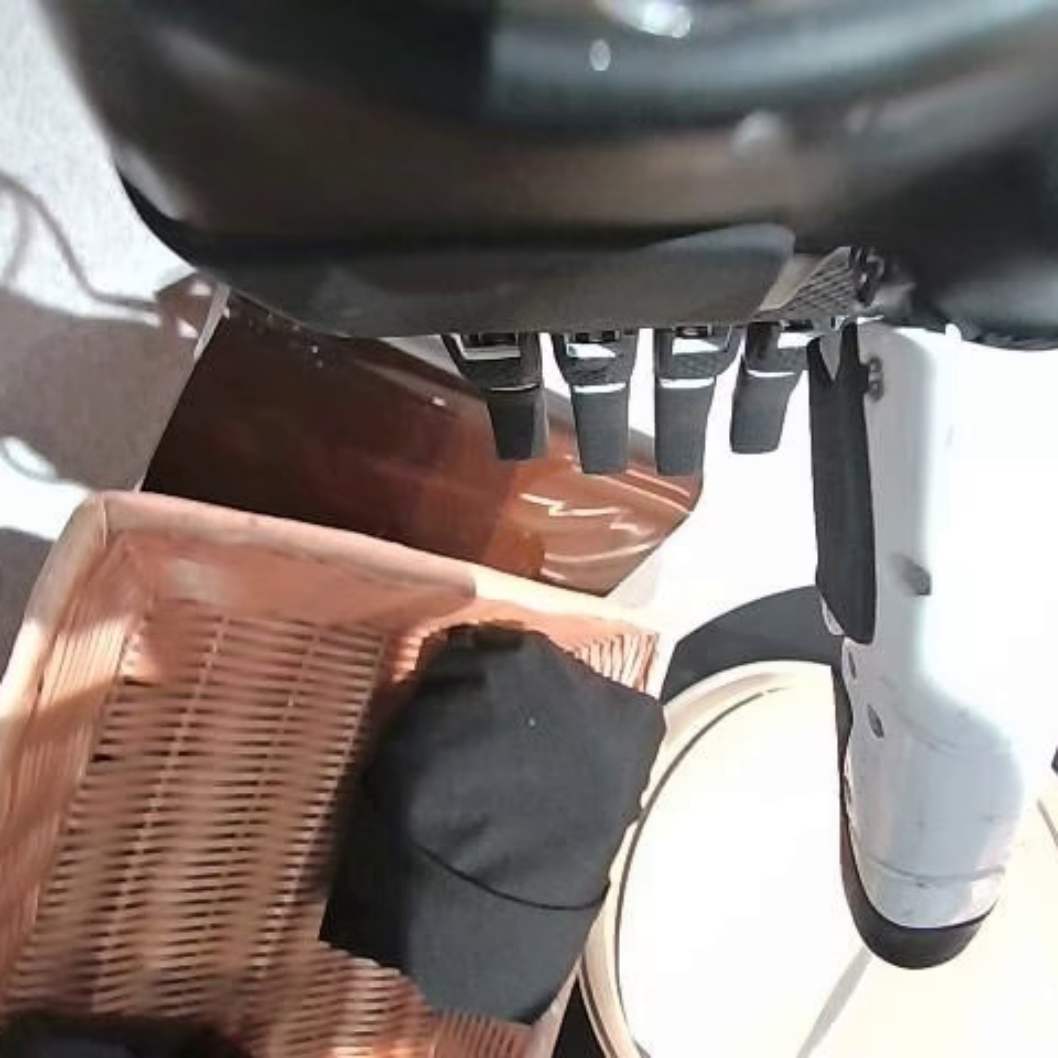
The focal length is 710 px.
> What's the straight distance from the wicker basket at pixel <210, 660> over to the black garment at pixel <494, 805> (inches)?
approx 4.5 inches
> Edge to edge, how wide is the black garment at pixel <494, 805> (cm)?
Approximately 9.8 centimeters.
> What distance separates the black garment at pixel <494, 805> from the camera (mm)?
It's 260 millimeters away.
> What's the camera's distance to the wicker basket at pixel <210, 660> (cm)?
Roughly 25.3 centimeters.
